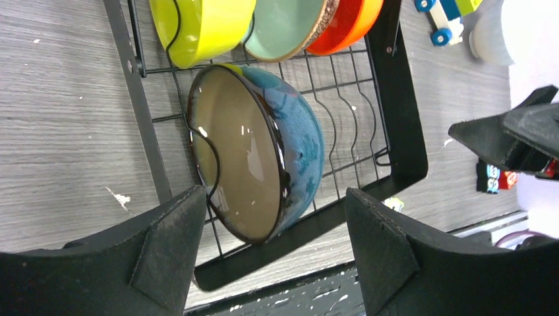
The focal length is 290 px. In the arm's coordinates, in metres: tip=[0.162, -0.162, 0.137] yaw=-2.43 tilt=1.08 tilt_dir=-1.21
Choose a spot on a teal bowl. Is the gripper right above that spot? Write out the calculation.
Teal bowl: at (270, 143)
Spot straight below the gripper: (269, 193)
Gap right in the image ≈ -0.003 m
Gap up in the image ≈ 0.026 m
Image right, in the arm's axes = (cos(yaw), sin(yaw)) = (cos(-2.43), sin(-2.43)) = (-0.757, -0.653)
Image up, in the arm's axes = (-sin(yaw), cos(yaw)) = (0.653, -0.757)
Move = gap right × image right + gap up × image up = -0.003 × (-0.757, -0.653) + 0.026 × (0.653, -0.757) = (0.019, -0.018) m
New position = tip + move = (0.162, -0.162) + (0.019, -0.018) = (0.181, -0.180) m
Length of the move = √(0.019² + (-0.018)²) = 0.026 m
Lined up (within 0.02 m)? 0.026 ≥ 0.02, so no
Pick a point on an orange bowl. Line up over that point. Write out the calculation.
Orange bowl: at (356, 16)
Spot straight below the gripper: (269, 193)
Gap right in the image ≈ 0.098 m
Gap up in the image ≈ 0.148 m
Image right, in the arm's axes = (cos(yaw), sin(yaw)) = (cos(-2.43), sin(-2.43)) = (-0.757, -0.653)
Image up, in the arm's axes = (-sin(yaw), cos(yaw)) = (0.653, -0.757)
Move = gap right × image right + gap up × image up = 0.098 × (-0.757, -0.653) + 0.148 × (0.653, -0.757) = (0.022, -0.176) m
New position = tip + move = (0.162, -0.162) + (0.022, -0.176) = (0.184, -0.338) m
Length of the move = √(0.022² + (-0.176)²) = 0.177 m
Lined up before the move (within 0.02 m)? 0.177 ≥ 0.02, so no
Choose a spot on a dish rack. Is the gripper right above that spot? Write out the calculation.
Dish rack: at (389, 148)
Spot straight below the gripper: (269, 193)
Gap right in the image ≈ 0.235 m
Gap up in the image ≈ 0.054 m
Image right, in the arm's axes = (cos(yaw), sin(yaw)) = (cos(-2.43), sin(-2.43)) = (-0.757, -0.653)
Image up, in the arm's axes = (-sin(yaw), cos(yaw)) = (0.653, -0.757)
Move = gap right × image right + gap up × image up = 0.235 × (-0.757, -0.653) + 0.054 × (0.653, -0.757) = (-0.143, -0.194) m
New position = tip + move = (0.162, -0.162) + (-0.143, -0.194) = (0.019, -0.356) m
Length of the move = √((-0.143)² + (-0.194)²) = 0.241 m
Lined up (within 0.02 m)? 0.241 ≥ 0.02, so no
